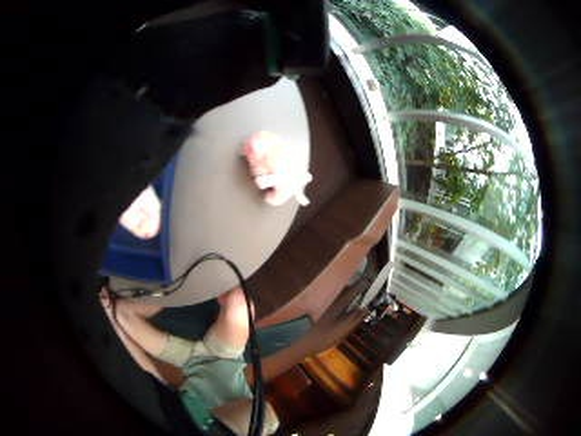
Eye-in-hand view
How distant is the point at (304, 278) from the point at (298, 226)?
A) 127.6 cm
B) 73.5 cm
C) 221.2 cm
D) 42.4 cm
D
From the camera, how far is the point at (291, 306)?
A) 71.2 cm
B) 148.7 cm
A
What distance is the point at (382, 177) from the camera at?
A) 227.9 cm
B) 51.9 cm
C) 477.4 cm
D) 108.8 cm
D
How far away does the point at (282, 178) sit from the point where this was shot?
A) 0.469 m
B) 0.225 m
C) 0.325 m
C
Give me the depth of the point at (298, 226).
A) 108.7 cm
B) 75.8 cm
A
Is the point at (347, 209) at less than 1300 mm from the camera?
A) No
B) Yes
B
